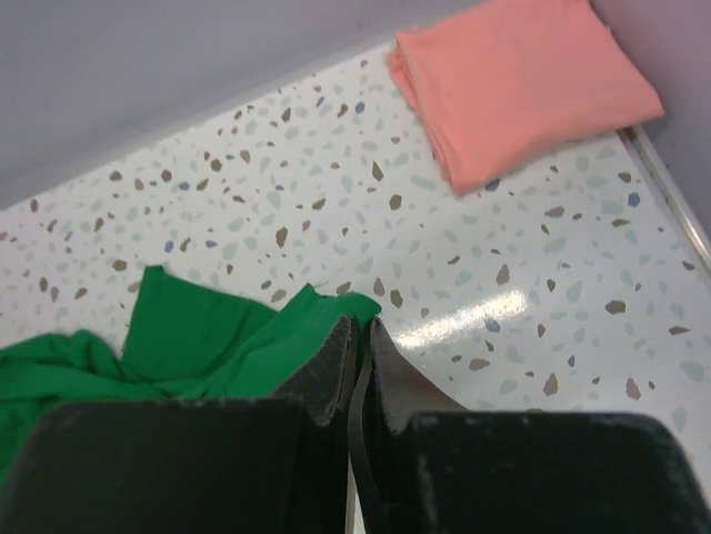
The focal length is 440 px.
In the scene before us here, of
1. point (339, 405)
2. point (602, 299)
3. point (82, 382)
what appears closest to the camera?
point (339, 405)

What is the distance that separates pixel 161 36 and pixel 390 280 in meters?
0.37

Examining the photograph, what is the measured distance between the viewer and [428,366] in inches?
18.02

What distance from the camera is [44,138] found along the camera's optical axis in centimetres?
55.9

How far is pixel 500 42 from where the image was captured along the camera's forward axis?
1.615 ft

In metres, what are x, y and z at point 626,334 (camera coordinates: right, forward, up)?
(0.260, 0.430, -0.060)

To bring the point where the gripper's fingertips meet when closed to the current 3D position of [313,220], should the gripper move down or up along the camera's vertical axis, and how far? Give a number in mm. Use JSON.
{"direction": "up", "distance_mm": 80}

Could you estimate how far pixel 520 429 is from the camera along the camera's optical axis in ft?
0.11

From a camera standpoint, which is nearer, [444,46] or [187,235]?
[444,46]

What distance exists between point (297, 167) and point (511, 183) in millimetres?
254

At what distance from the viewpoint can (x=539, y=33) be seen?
49.0 centimetres

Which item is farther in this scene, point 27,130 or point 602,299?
point 27,130

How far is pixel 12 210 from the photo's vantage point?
1.987 feet

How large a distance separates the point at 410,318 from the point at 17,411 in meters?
0.47

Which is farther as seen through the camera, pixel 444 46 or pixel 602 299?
pixel 444 46

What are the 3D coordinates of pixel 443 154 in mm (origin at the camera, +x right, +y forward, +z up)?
(88, 484, 132)

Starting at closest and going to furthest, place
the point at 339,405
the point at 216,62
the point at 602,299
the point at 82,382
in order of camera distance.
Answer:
the point at 339,405, the point at 602,299, the point at 82,382, the point at 216,62

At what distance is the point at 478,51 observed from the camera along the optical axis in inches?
19.41

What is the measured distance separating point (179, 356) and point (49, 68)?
0.35 m

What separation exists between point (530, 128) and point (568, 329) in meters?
0.21

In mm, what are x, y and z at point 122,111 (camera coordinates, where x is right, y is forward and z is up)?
(-312, 559, 209)

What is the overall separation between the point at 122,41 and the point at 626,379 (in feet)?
2.08

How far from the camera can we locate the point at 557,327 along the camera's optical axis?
443 millimetres

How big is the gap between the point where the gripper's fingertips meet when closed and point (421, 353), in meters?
0.33

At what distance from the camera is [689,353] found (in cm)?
41.7

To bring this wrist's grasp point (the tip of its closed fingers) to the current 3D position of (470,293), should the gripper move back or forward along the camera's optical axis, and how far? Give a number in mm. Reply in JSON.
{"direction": "forward", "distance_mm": 318}

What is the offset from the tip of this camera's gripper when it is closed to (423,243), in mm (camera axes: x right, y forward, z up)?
(68, 340, 52)
